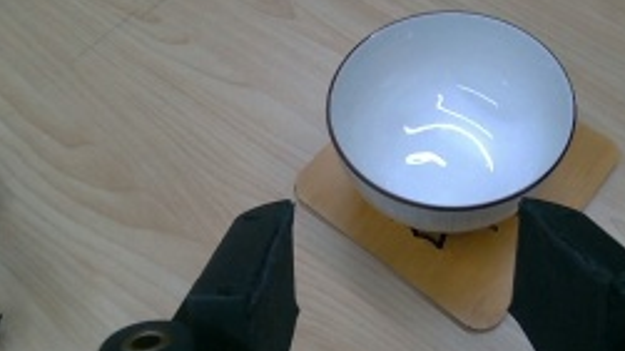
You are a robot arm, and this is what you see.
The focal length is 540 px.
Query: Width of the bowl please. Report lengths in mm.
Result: 112 millimeters
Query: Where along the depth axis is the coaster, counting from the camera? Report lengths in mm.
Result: 290 millimeters
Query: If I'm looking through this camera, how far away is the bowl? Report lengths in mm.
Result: 274 millimeters
